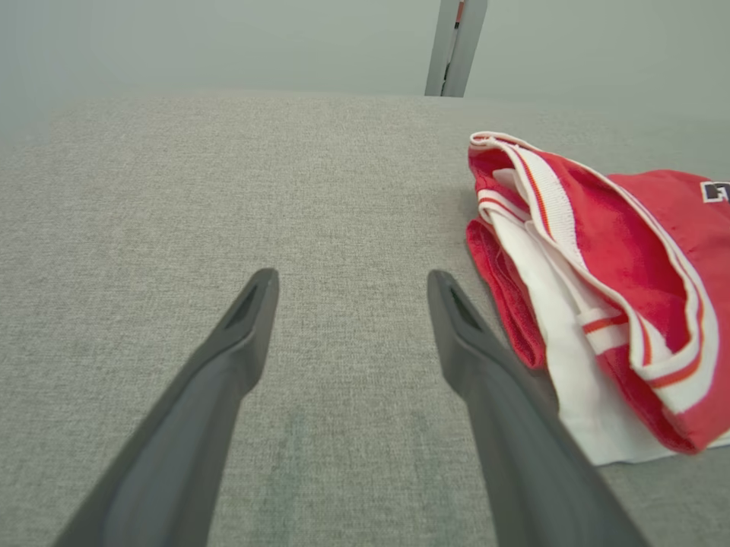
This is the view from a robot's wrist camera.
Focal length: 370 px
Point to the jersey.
(615, 289)
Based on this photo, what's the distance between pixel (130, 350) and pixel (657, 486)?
22.0 centimetres
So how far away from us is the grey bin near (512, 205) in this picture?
No grey bin visible
